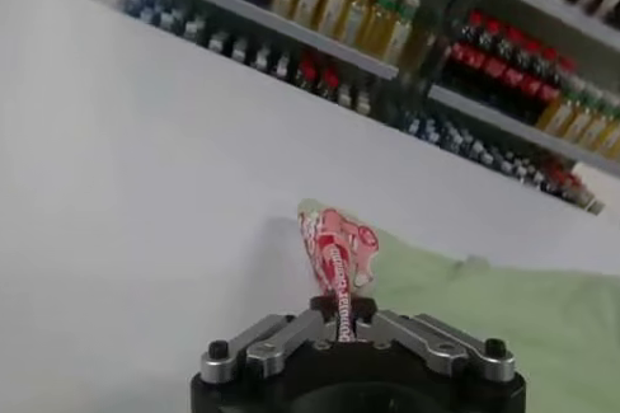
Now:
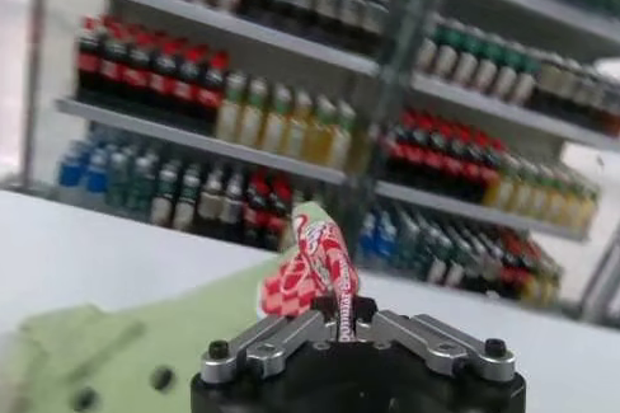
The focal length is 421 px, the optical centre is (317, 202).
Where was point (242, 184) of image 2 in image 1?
[287, 66]
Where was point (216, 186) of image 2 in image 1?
[262, 64]
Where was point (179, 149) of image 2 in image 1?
[230, 19]
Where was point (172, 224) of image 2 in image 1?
hidden
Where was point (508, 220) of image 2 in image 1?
[558, 146]
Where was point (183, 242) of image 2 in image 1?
[253, 76]
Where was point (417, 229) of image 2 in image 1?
[461, 141]
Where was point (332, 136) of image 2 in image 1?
[391, 25]
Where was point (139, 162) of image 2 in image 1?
[188, 26]
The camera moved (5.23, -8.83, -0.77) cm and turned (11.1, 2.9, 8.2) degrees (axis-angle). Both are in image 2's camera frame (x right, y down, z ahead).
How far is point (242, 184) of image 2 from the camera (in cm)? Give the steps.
Same point in image 1: (287, 66)
Lens distortion: small
With the camera's turn undone = (287, 66) rotated by (-11.1, -2.9, -8.2) degrees = (254, 158)
Disparity in y = 158 - 184 = -26 px
Pixels from centre = 158 - 202 = -44 px
Depth = (focal length * move down - pixels from centre * move ahead) / disparity = (421 * (-8.83) - (-44) * (-0.77)) / (-26) = (-3717.43 - 33.88) / (-26) = -3751.31 / (-26) = 144.3 cm
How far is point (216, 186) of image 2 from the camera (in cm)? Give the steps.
Same point in image 1: (262, 64)
Lens distortion: small
With the camera's turn undone = (262, 64) rotated by (-11.1, -2.9, -8.2) degrees = (230, 159)
Disparity in y = 159 - 186 = -27 px
Pixels from centre = 159 - 202 = -43 px
Depth = (focal length * move down - pixels from centre * move ahead) / disparity = (421 * (-8.83) - (-43) * (-0.77)) / (-27) = (-3717.43 - 33.11) / (-27) = -3750.54 / (-27) = 138.9 cm
